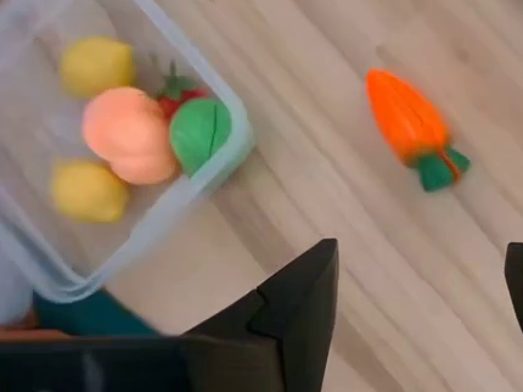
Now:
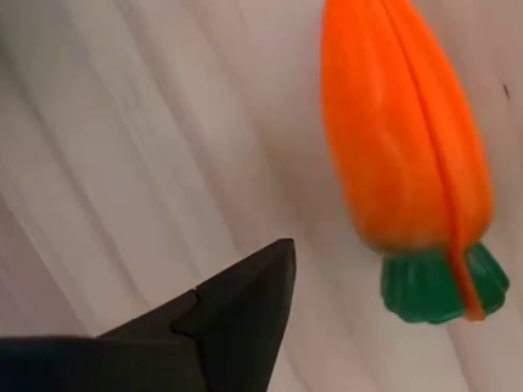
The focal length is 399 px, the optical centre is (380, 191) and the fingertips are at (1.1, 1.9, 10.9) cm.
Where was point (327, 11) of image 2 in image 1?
[368, 90]
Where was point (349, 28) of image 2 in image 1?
[379, 91]
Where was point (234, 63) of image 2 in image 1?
[338, 123]
